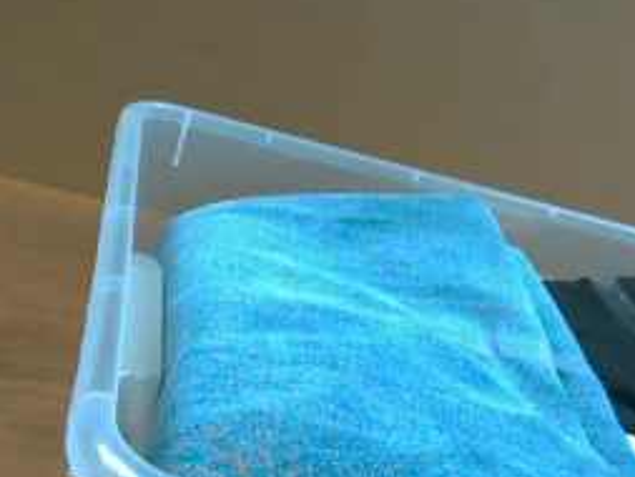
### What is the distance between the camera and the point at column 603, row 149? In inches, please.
25.8

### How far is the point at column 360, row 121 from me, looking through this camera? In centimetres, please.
61.0

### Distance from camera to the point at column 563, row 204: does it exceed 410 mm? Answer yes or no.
Yes

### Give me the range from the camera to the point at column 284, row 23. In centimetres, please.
56.8

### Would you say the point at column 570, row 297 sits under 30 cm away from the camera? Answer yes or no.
No

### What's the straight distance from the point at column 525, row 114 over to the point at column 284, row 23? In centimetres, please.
19.3

